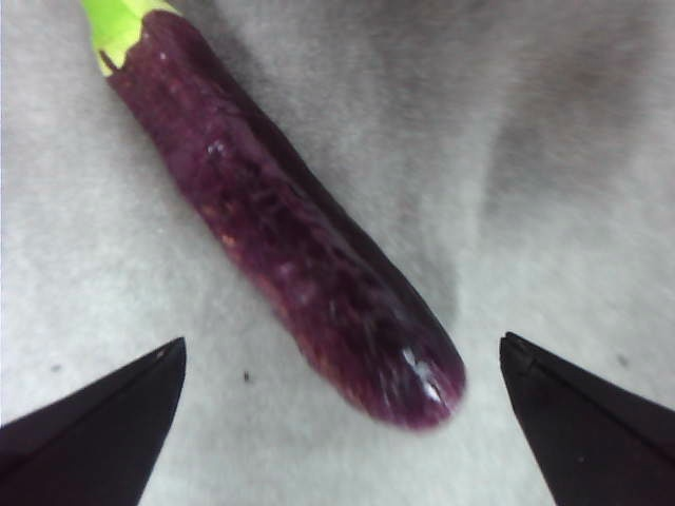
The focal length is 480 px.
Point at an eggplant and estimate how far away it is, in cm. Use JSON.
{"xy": [362, 326], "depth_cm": 14.4}
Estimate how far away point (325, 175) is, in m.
0.17
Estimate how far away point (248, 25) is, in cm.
15.6
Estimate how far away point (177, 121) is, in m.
0.14
